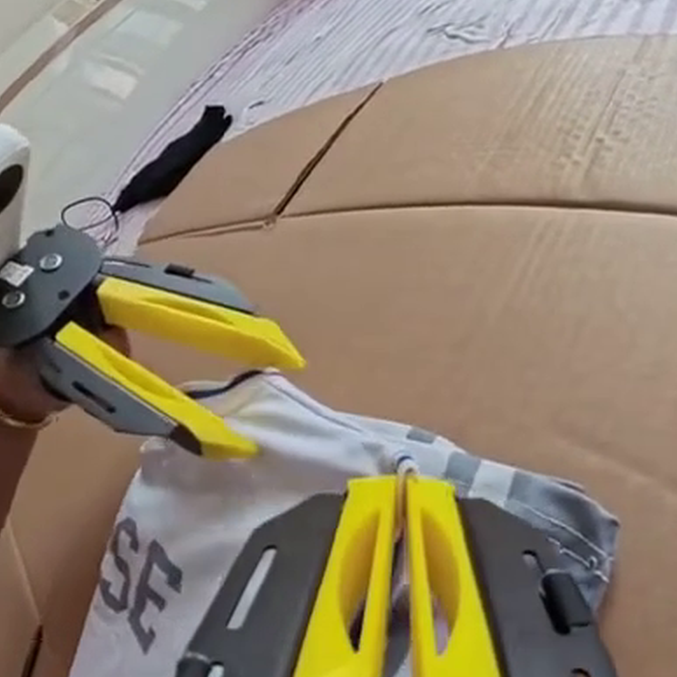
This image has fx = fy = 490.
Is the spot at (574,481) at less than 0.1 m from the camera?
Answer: Nope.
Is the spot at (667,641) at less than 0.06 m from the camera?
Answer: Nope.
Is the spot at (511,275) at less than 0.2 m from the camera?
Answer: Nope.
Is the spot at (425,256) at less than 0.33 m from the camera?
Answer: Nope.
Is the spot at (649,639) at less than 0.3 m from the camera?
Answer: Yep.
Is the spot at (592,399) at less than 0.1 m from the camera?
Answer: Nope.
